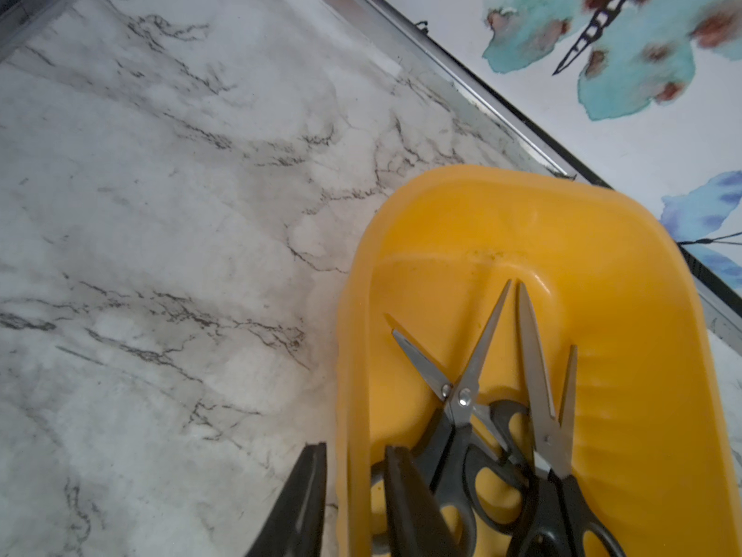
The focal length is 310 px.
side offset the scissors @ 450,451:
2 in to the right
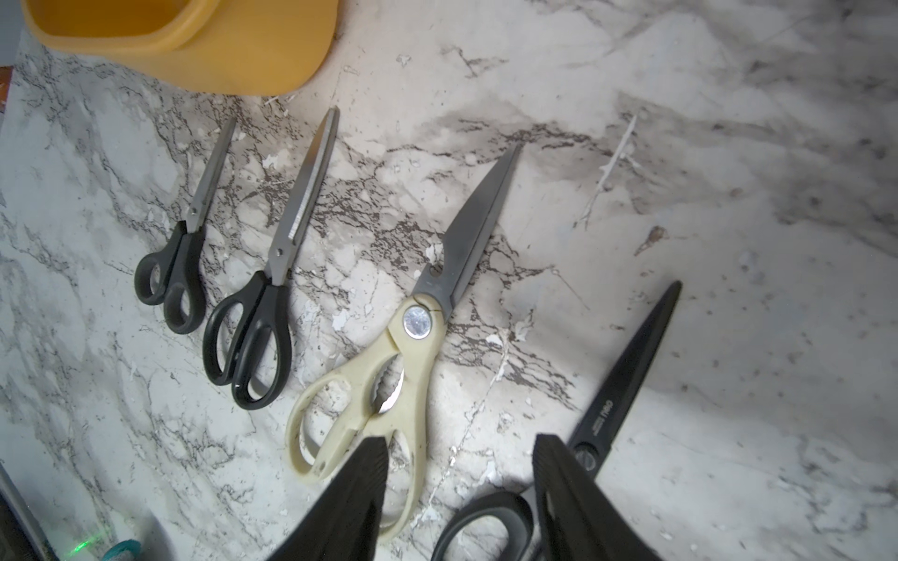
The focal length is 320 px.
side offset the small black-handled scissors @ 176,262:
7 in to the left
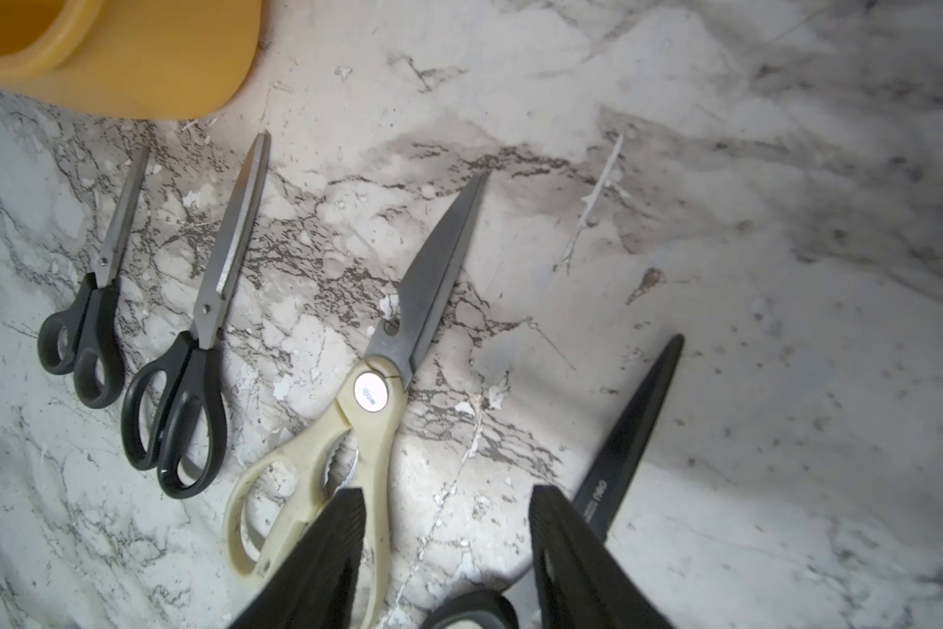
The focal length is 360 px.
side offset the small black-handled scissors @ 79,347:
8 in to the left
